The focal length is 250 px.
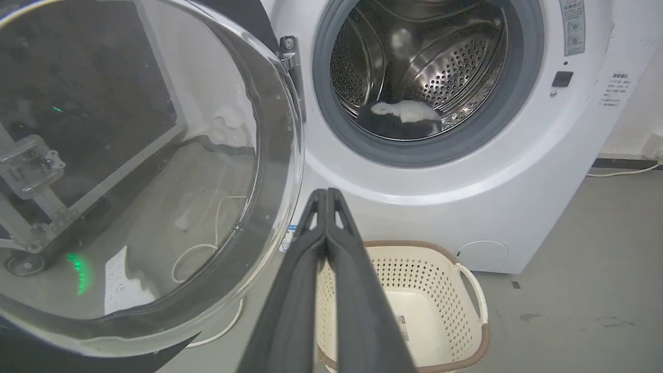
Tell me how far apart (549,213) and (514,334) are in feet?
0.89

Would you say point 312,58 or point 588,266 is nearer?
point 312,58

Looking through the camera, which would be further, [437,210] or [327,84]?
[437,210]

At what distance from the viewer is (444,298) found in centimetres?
53.0

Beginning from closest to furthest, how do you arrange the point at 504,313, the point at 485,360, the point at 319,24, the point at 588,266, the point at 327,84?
the point at 319,24 → the point at 327,84 → the point at 485,360 → the point at 504,313 → the point at 588,266

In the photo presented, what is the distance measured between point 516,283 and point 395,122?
19.59 inches

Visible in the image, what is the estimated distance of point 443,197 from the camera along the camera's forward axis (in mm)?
503

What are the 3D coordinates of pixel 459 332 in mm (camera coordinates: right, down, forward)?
(242, 284, 463)

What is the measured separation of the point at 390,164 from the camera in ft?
1.62

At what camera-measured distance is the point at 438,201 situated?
1.654 feet

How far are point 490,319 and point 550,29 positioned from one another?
0.56 meters

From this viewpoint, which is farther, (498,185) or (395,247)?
(395,247)

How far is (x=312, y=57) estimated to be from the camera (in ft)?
1.32

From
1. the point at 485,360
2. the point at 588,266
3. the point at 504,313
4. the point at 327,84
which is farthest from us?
the point at 588,266

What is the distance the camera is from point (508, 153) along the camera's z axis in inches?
17.15

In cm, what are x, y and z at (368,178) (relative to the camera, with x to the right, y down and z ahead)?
(8.0, -0.4, 52.2)

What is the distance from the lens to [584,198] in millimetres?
816

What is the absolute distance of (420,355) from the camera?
1.618 feet

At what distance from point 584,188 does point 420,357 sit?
2.826ft

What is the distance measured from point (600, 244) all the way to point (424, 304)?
0.56m

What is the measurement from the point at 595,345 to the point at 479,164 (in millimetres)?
463

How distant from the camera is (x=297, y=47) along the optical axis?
1.295 feet

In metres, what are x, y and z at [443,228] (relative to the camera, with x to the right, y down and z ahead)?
(0.246, 0.103, 0.543)
